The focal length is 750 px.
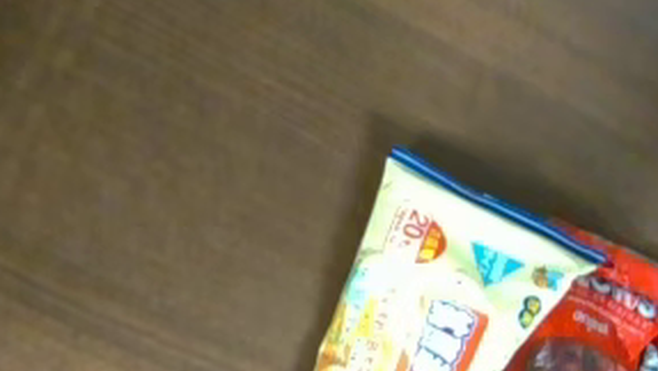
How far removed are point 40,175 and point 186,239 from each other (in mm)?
97

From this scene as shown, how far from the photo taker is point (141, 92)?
0.456 metres

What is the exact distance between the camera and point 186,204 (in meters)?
0.454

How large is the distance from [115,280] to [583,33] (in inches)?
13.94

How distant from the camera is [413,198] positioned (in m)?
0.453

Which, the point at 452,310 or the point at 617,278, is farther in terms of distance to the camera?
the point at 617,278

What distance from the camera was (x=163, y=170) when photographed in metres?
0.454

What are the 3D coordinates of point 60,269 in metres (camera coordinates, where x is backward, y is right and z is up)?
(-0.432, -0.162, -0.050)

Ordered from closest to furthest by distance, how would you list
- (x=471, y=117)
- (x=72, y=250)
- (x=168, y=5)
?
(x=72, y=250) < (x=168, y=5) < (x=471, y=117)

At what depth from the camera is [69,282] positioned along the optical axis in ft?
1.418

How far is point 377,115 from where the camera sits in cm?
49.0

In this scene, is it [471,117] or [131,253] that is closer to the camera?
[131,253]

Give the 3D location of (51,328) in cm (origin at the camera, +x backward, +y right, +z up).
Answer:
(-42.7, -16.6, -8.5)

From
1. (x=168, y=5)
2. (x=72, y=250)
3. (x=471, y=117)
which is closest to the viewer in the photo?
(x=72, y=250)

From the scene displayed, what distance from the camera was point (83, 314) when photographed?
43.2 cm

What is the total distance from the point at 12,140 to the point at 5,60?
0.050 m

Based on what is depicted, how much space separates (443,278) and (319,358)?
88 mm

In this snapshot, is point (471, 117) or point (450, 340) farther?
point (471, 117)

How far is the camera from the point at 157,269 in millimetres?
446

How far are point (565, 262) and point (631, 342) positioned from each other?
0.083 metres

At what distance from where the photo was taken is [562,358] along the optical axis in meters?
0.466

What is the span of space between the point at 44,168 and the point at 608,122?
373mm

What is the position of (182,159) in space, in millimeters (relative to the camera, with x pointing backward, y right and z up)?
(-457, -92, 16)
